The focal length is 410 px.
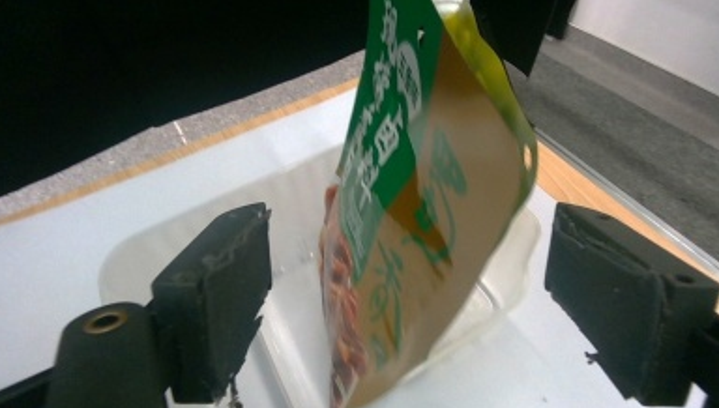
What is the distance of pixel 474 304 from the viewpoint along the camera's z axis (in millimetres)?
304

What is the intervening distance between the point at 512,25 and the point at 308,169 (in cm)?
118.9

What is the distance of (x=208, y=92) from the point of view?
126.7 centimetres

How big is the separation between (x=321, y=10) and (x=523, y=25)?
2.013ft

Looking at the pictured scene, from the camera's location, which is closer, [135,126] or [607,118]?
[135,126]

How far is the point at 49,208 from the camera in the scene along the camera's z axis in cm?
39.5

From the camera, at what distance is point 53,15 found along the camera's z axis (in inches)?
36.33

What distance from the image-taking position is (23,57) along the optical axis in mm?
942

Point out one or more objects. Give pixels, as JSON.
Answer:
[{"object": "clear tub", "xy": [294, 306]}]

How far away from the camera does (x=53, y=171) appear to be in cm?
117.0

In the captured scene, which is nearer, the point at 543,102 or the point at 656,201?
the point at 656,201

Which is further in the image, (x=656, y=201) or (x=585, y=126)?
(x=585, y=126)

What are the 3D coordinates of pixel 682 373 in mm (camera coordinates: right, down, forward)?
(54, 28, 66)

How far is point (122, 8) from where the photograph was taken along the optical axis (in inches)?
38.78

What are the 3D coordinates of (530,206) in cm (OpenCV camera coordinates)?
(15.1, 0.2, 35.3)

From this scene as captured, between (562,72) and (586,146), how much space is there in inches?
16.35

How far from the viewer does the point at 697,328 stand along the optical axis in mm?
63

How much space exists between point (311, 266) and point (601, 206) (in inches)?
10.78
